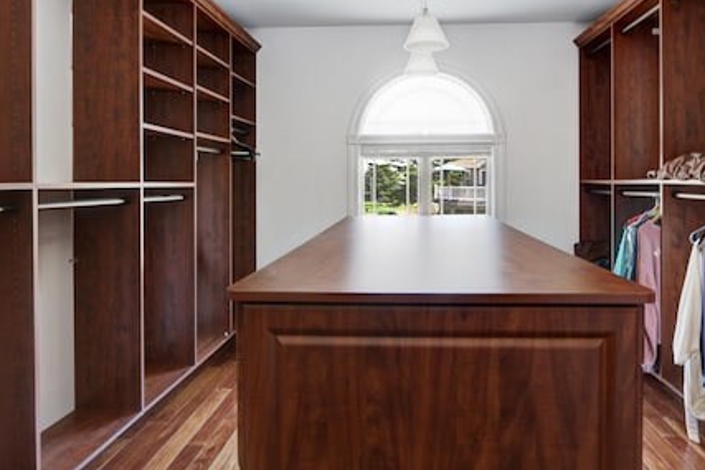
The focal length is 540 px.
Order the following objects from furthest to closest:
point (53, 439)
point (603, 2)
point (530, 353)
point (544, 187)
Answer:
point (544, 187) > point (603, 2) > point (53, 439) > point (530, 353)

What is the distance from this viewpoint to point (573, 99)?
4699mm

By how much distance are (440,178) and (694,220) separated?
228cm

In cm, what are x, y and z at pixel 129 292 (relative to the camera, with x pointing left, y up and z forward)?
(119, -30, 298)

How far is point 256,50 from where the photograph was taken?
479 centimetres

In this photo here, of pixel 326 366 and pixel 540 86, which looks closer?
pixel 326 366

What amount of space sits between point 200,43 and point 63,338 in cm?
243

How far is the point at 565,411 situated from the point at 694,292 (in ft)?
6.74

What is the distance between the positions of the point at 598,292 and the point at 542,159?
13.1 ft

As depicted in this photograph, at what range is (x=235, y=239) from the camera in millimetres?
4867

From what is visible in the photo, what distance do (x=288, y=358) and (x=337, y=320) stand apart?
0.42 ft

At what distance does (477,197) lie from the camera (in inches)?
199

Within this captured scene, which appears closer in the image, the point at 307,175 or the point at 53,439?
the point at 53,439

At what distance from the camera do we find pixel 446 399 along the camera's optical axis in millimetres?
1134

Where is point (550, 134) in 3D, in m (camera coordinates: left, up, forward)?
(-1.78, 0.91, 4.76)

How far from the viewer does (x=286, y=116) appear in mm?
4955

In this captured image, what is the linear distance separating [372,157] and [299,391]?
405 cm

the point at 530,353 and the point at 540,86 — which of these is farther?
the point at 540,86

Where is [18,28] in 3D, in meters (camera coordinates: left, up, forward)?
(1.25, 0.78, 2.01)

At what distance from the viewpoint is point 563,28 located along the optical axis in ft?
15.2

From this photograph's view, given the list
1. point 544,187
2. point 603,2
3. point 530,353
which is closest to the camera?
point 530,353

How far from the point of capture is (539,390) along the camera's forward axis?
3.65 feet

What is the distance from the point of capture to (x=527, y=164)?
4811 mm
